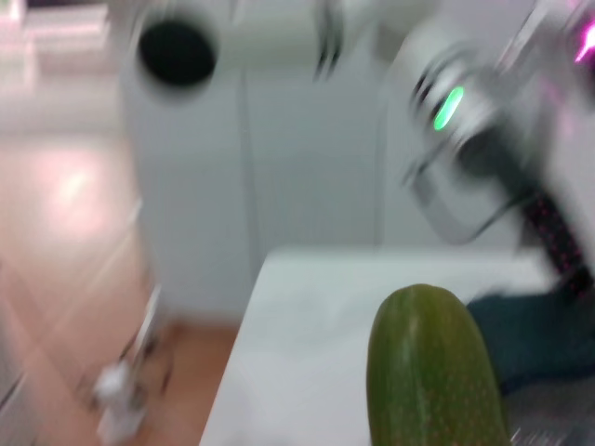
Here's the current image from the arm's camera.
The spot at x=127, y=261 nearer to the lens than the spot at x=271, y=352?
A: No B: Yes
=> A
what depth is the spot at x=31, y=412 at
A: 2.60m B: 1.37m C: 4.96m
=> B
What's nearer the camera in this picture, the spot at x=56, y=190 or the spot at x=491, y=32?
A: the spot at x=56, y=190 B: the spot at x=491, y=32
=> B
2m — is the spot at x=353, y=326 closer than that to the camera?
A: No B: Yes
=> B
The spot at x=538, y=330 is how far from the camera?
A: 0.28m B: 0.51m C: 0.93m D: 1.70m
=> A
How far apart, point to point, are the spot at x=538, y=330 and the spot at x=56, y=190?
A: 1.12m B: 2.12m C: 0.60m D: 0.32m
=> B
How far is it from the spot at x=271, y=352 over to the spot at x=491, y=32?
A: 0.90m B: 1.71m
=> A
